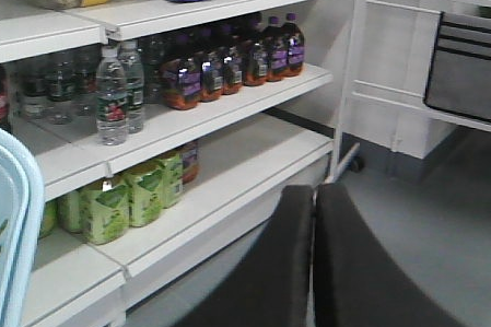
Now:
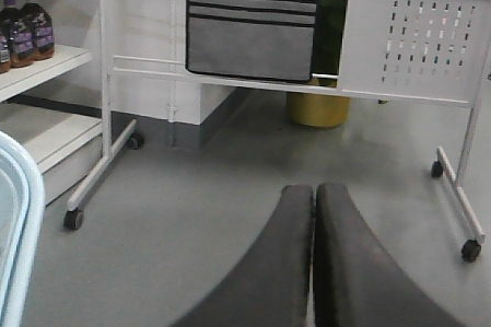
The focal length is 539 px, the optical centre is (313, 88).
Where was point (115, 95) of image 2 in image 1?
[348, 118]
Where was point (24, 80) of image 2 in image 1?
[277, 94]
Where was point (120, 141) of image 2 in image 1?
[345, 162]
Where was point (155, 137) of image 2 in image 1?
[375, 163]
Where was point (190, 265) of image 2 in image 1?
hidden
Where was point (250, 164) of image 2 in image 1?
[472, 211]
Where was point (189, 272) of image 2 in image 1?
hidden
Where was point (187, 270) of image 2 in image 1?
hidden
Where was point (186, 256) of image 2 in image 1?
hidden
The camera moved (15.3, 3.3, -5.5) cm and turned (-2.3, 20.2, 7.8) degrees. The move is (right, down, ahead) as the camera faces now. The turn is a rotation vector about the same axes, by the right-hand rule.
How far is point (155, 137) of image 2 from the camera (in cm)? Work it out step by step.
Match in image 1: (375, 163)
Lens distortion: small
Corrected for the turn = (375, 163) rotated by (2.3, -20.2, -7.8) degrees = (191, 146)
Parallax in x = 191 - 155 = 36 px
Pixels from centre = 191 - 313 = -122 px
Depth = (focal length · move right - pixels from centre · move ahead) / parallax = (539 · 15.3 - (-122) · (-5.5)) / 36 = (8246.7 - 671) / 36 = 7575.7 / 36 = 210.4 cm
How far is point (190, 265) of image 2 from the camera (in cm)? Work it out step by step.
Match in image 1: hidden, so can't triangulate
Estimated depth ≈ 152.3 cm
